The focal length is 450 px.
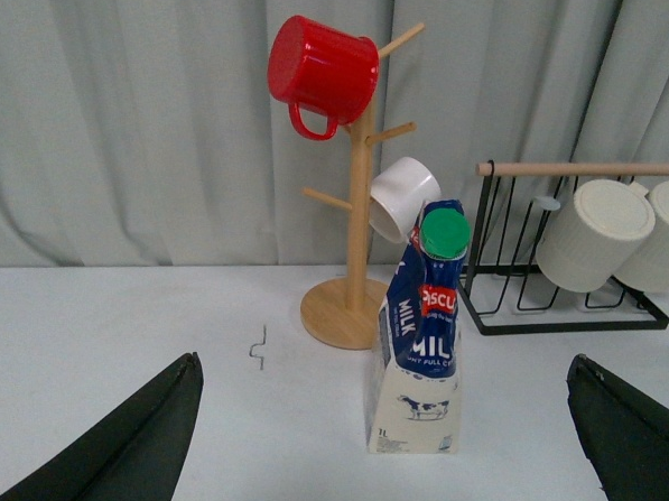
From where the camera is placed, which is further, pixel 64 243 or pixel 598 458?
pixel 64 243

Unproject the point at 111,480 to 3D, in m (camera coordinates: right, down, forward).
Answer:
(-0.034, 0.035, 0.066)

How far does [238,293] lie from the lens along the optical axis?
22.41 inches

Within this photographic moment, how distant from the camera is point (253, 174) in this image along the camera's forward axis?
52.5 centimetres

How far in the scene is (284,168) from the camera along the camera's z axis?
0.515 m

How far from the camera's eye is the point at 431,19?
0.432m

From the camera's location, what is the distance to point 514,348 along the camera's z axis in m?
0.485

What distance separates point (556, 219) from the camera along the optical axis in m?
0.458

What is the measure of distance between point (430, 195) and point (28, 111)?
426mm

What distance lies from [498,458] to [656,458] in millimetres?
329

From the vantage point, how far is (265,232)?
0.577 metres

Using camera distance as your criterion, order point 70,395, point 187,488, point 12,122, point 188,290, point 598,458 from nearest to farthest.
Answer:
point 598,458 < point 187,488 < point 70,395 < point 12,122 < point 188,290

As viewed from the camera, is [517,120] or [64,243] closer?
[517,120]

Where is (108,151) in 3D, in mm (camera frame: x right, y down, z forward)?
(-254, -110, 503)

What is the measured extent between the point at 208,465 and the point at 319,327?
0.598 feet

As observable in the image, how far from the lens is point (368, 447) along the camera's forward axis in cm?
37.1

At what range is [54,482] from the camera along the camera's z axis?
6.2 centimetres

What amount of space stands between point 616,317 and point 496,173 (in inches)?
9.61

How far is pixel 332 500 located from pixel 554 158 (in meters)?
0.454

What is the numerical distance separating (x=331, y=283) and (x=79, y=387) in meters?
0.293

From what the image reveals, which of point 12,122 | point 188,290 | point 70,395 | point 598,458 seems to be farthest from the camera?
point 188,290

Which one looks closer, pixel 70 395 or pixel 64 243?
pixel 70 395

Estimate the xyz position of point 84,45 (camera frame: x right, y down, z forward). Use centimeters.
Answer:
(-24.6, -20.2, 44.4)
